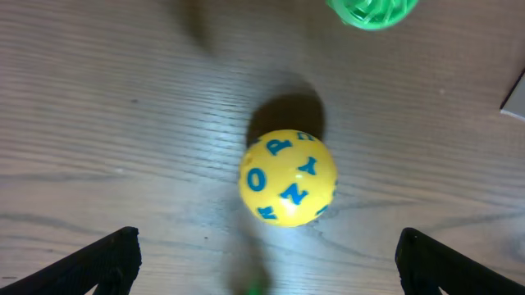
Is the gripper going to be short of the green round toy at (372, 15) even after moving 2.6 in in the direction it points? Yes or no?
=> Yes.
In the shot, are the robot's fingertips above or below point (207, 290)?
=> Above.
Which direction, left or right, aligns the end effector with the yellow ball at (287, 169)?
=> Right.
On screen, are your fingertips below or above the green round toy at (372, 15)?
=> Below.
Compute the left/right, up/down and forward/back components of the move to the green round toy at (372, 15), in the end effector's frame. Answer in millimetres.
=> Right 61 mm; up 74 mm; forward 94 mm.
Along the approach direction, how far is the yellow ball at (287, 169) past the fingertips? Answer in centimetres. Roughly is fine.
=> About 6 cm.
